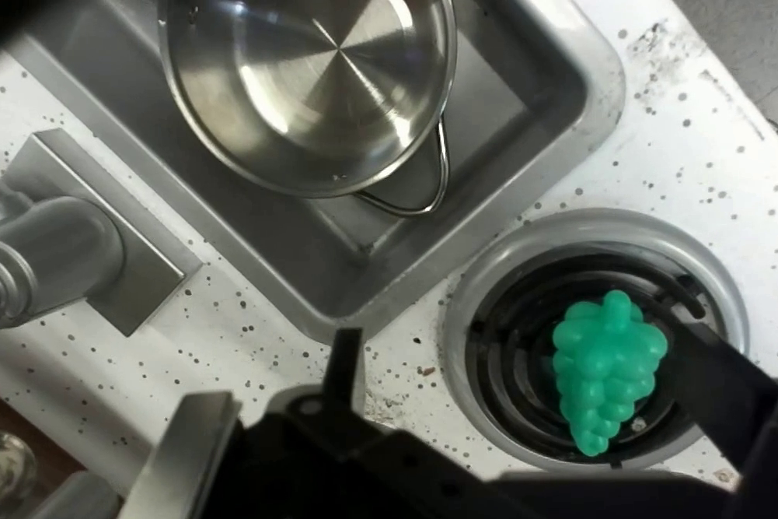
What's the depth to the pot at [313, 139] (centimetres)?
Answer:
Around 28.1 cm.
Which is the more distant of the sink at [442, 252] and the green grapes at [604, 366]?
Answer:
Farther: the sink
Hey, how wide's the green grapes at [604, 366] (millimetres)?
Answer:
It measures about 40 mm.
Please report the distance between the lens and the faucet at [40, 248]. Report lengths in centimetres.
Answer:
Its depth is about 22.1 cm.
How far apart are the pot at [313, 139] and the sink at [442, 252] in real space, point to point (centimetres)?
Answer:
Looks like 8.9 cm.
